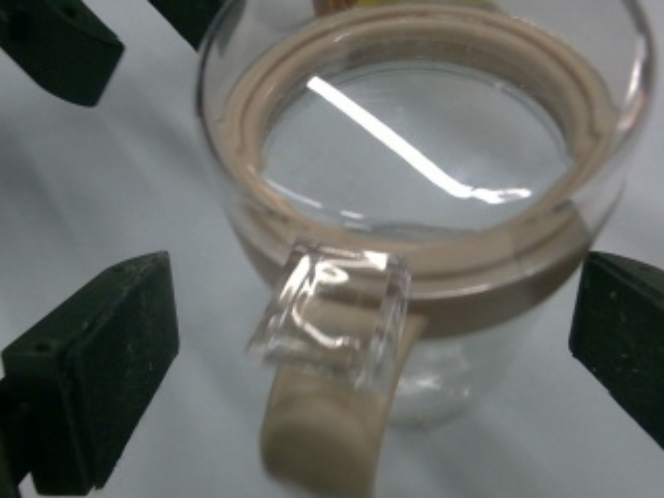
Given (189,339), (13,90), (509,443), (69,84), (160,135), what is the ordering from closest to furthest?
(69,84)
(509,443)
(189,339)
(160,135)
(13,90)

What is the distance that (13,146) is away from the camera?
0.247 m

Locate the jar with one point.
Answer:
(418, 156)

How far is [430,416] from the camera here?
0.145 m

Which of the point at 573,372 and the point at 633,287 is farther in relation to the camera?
the point at 573,372

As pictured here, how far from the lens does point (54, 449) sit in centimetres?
6.3

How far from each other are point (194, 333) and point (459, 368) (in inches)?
3.88

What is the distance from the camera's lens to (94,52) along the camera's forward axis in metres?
0.107

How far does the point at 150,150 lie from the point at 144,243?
0.059 metres

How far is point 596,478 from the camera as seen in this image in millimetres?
130

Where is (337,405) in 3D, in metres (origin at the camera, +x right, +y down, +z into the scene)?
(0.001, 0.023, 0.066)

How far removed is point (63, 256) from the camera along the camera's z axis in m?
0.202

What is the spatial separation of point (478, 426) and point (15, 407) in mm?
125

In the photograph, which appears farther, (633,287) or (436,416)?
(436,416)

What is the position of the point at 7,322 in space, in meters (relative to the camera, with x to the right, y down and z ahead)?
(-0.134, 0.030, 0.187)

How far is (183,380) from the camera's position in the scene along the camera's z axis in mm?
163

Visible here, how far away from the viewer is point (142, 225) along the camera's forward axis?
20.5cm

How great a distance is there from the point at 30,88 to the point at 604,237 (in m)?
0.320
